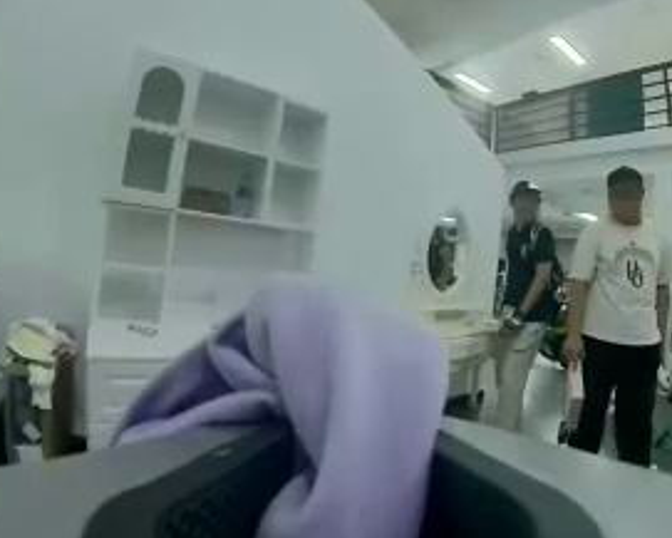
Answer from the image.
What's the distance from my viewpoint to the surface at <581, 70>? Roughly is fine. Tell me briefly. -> Measured from the camera, the surface at <581, 70> is 6.30 meters away.
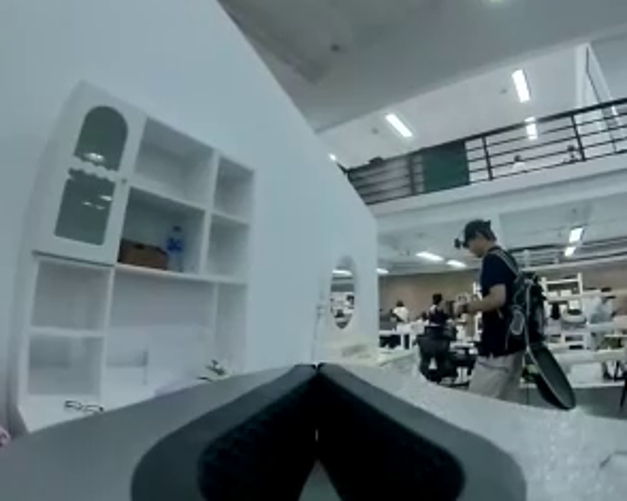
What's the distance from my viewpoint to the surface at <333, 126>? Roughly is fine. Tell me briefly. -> Measured from the camera, the surface at <333, 126> is 6.80 meters away.
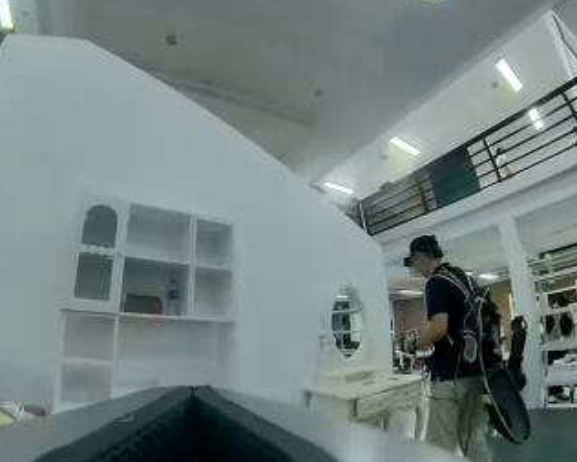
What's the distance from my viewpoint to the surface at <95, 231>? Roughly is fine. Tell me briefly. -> Measured from the camera, the surface at <95, 231> is 1.24 meters away.
